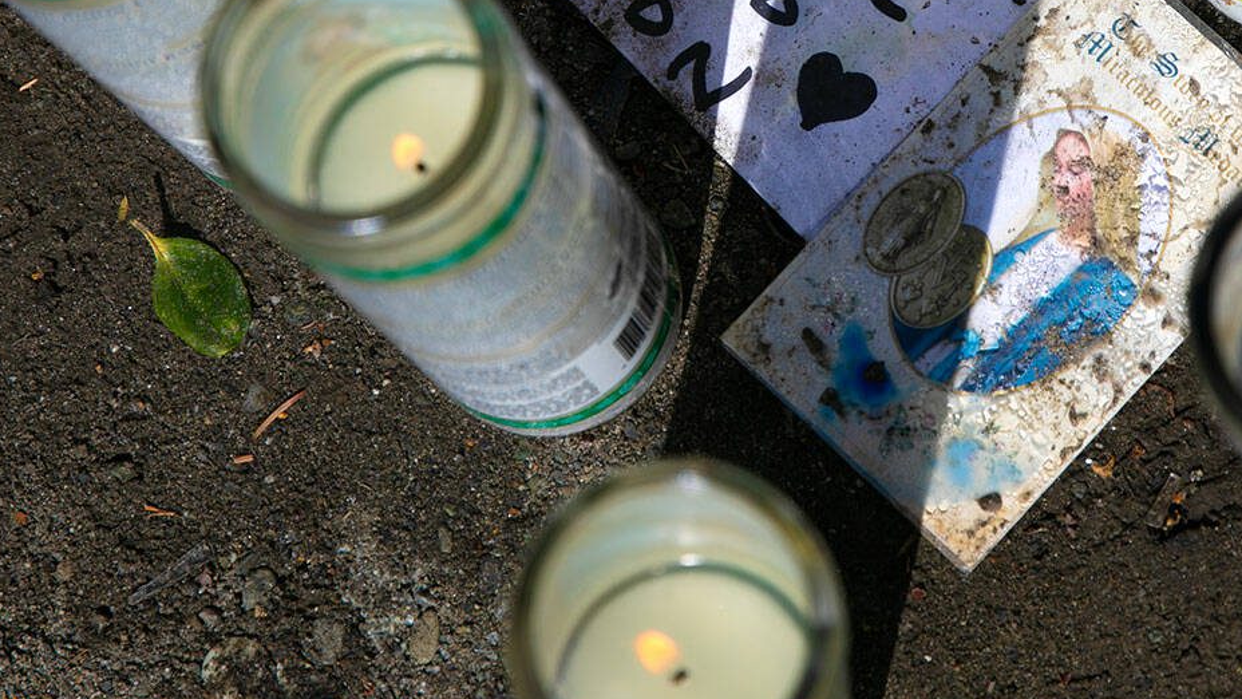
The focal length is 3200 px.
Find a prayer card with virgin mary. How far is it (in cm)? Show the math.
Position in the image: (1016, 253)
Edges: (857, 462), (1197, 23)
Span in the image = sqrt((1197 - 857)^2 + (462 - 23)^2) = 555 px
Real span: about 13.4 cm
Depth = focal length * real span / span in the image = 3200 * 13.4 / 555 = 77.3 cm
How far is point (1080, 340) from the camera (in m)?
0.768
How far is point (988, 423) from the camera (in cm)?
76.3
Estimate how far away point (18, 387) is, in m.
0.808
